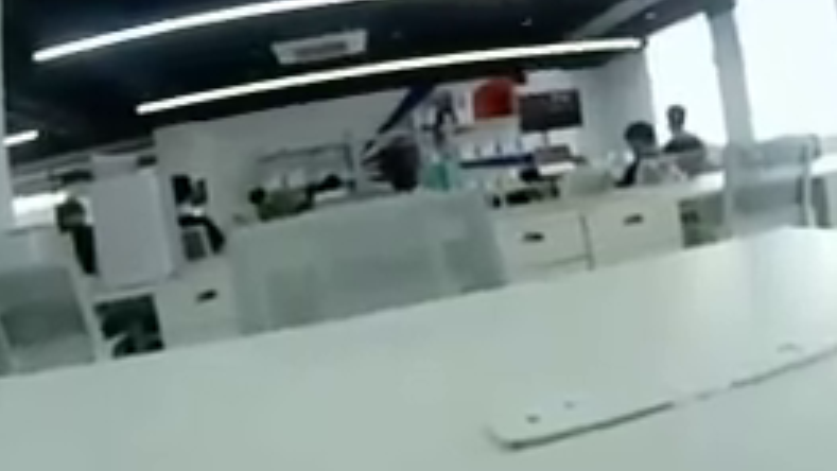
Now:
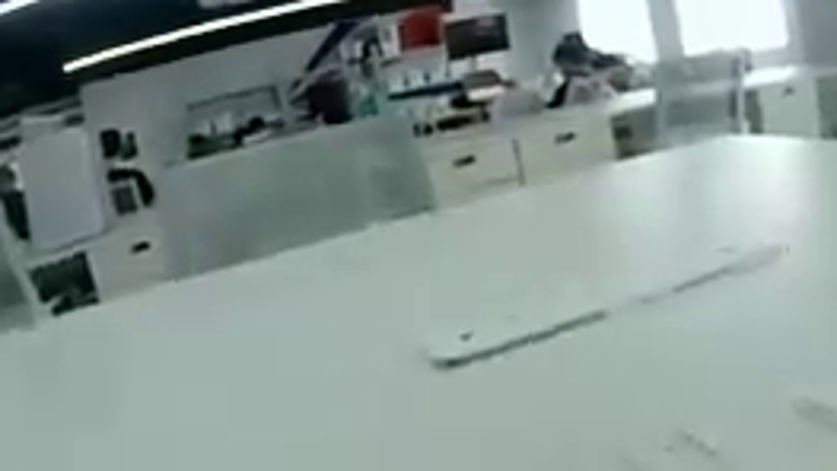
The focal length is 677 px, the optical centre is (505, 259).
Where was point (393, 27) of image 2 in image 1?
[467, 94]
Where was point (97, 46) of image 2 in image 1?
[172, 91]
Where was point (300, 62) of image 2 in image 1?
[374, 123]
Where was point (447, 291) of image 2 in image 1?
[511, 370]
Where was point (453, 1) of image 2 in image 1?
[526, 74]
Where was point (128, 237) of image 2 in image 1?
[196, 283]
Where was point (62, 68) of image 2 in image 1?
[136, 109]
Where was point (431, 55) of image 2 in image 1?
[503, 126]
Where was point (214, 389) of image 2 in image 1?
[279, 448]
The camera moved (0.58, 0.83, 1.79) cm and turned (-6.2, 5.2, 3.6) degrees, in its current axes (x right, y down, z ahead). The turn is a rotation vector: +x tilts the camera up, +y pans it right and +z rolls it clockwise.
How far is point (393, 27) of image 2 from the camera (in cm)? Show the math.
In image 1: (467, 94)
Lens distortion: too large to triangulate
Estimated depth ≈ 523.1 cm
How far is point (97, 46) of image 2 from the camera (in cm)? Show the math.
In image 1: (172, 91)
Lens distortion: too large to triangulate
Estimated depth ≈ 478.1 cm
